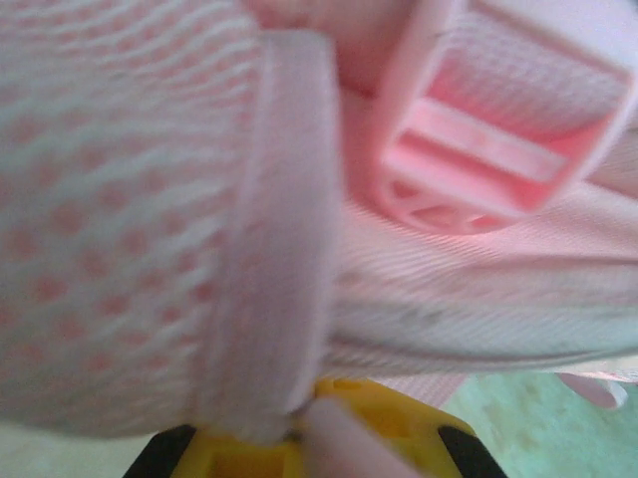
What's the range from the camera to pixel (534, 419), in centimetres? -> 37.7 cm
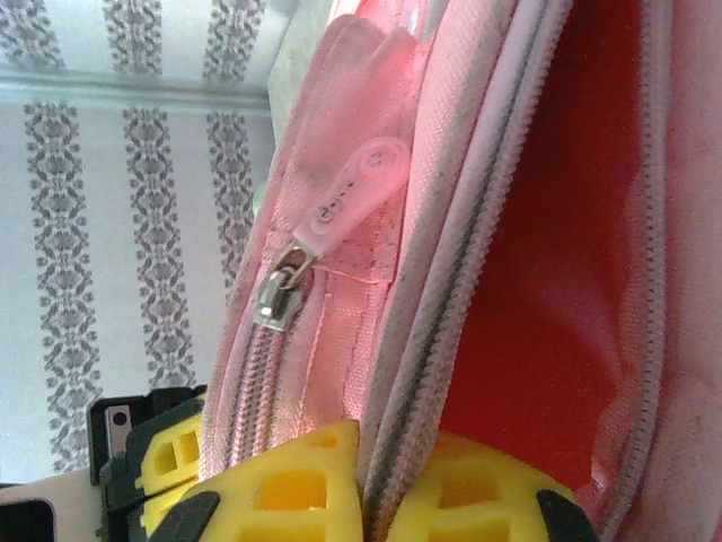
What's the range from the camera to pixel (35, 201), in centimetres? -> 66.7 cm
